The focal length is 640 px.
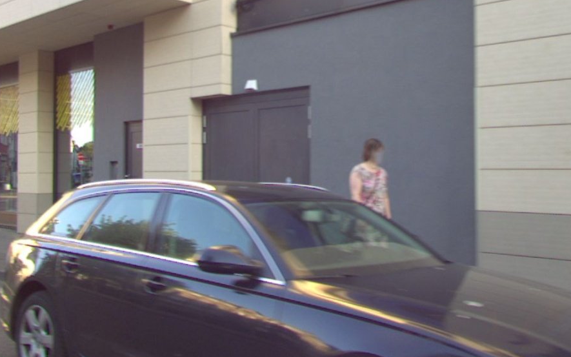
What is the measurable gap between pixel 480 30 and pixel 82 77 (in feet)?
28.9

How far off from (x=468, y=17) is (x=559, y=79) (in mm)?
1323

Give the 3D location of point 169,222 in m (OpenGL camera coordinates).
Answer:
(-1.04, -0.38, -5.79)

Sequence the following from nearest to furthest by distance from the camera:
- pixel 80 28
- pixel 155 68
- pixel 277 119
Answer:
pixel 277 119, pixel 155 68, pixel 80 28

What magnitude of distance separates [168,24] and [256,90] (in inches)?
85.9

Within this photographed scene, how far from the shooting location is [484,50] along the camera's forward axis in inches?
261

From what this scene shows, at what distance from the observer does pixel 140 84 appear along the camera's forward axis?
11222 mm

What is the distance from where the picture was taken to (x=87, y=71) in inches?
513

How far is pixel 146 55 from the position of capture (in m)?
10.8

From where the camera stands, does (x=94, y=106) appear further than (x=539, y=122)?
Yes

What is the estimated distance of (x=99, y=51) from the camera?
12122 mm

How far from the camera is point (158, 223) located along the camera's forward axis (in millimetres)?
4981

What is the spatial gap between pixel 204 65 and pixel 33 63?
5.88 meters

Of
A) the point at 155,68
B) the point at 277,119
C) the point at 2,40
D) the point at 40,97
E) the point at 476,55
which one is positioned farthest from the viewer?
the point at 40,97

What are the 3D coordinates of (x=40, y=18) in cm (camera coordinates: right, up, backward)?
(-413, 263, -1088)

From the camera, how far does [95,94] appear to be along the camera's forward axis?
12.2m

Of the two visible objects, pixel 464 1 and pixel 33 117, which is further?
pixel 33 117

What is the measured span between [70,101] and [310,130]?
7294 mm

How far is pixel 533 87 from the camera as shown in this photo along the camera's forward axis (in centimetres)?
629

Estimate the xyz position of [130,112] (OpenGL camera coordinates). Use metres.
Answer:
(-2.74, 1.13, -11.41)

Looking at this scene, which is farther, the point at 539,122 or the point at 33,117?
the point at 33,117

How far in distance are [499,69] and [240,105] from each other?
4.17 metres

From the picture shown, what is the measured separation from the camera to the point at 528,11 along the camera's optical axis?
6313 mm
